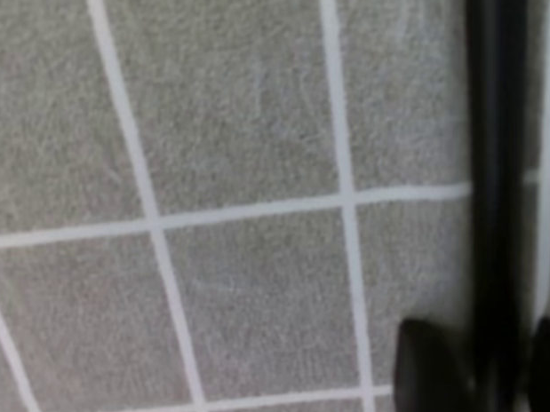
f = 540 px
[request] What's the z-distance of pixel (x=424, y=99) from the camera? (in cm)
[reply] 10.2
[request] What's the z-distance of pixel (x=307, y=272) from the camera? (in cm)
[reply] 11.6
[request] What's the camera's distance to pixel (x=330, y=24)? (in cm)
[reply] 9.8
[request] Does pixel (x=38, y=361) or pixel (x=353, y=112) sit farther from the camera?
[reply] pixel (x=38, y=361)
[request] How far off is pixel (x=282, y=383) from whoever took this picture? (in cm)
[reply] 12.6
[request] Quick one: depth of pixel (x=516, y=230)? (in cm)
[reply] 10.3
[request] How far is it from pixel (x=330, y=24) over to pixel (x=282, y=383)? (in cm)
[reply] 7.9
